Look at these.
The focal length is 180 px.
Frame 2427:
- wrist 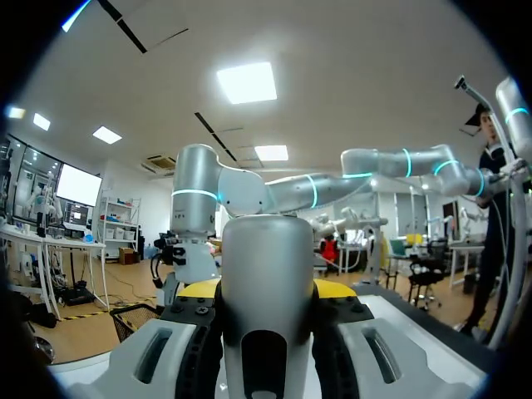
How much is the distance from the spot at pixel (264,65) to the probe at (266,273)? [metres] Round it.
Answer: About 1.9 m.
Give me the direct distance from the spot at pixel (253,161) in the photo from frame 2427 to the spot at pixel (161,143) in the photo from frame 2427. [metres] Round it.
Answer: About 2.0 m.
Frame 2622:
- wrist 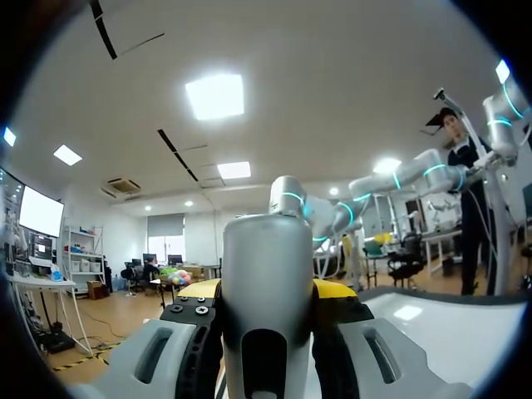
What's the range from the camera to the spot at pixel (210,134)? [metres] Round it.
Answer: About 2.2 m.
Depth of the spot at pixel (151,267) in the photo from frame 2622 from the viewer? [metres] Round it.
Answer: About 3.7 m.
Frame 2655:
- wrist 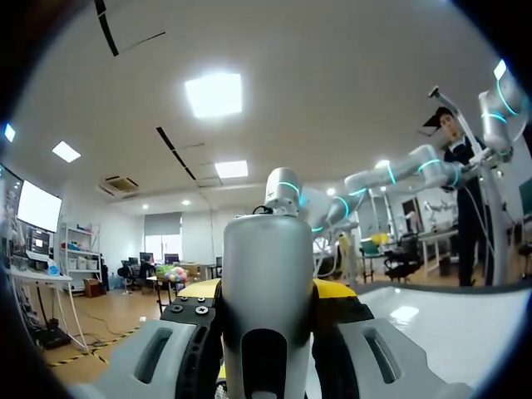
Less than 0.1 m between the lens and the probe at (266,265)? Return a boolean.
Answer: True
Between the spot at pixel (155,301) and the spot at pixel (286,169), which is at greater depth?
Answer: The spot at pixel (155,301).
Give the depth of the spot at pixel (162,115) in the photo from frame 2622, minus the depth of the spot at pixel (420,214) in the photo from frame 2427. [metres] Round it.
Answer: -2.0 m.
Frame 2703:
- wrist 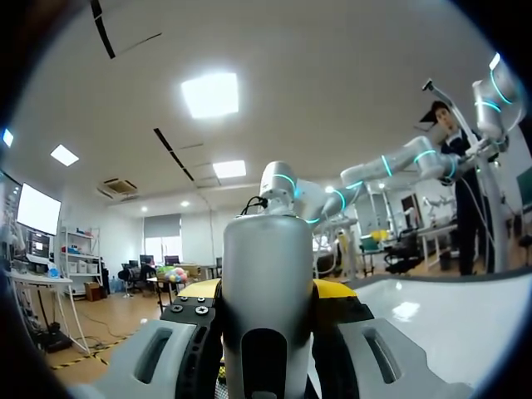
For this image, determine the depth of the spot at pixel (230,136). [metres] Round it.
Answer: About 2.4 m.
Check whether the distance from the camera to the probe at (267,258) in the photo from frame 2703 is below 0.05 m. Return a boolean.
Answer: False
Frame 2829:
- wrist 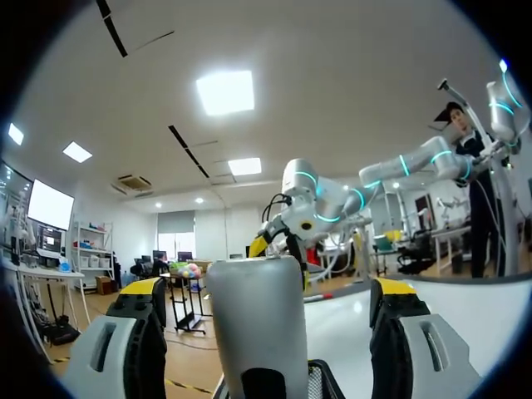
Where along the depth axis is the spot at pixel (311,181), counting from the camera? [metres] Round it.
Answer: About 0.5 m.
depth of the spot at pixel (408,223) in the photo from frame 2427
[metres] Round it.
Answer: About 4.2 m.
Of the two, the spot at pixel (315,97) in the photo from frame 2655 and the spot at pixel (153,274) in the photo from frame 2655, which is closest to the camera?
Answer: The spot at pixel (315,97) in the photo from frame 2655.
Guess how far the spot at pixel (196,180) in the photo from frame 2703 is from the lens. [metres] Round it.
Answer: About 3.6 m.
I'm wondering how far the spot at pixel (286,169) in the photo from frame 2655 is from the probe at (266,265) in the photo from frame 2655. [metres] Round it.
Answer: About 0.5 m.
